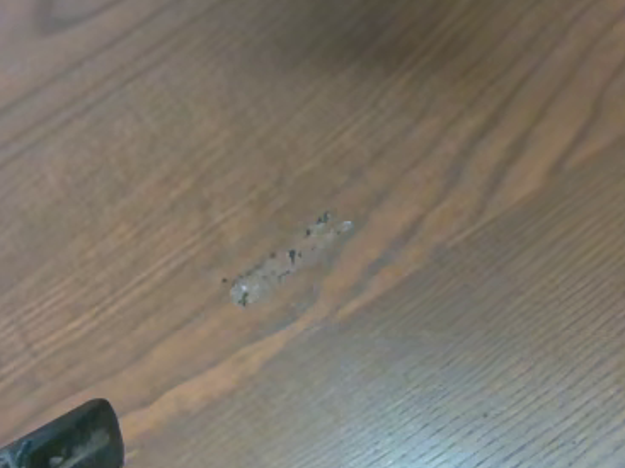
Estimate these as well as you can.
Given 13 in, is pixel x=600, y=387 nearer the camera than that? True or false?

true

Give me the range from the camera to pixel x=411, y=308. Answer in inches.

11.9 in

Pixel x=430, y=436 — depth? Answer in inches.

11.6 in

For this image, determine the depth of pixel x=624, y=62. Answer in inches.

11.2 in

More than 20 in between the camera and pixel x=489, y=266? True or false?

false

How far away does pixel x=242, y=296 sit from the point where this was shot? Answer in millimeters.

330 mm

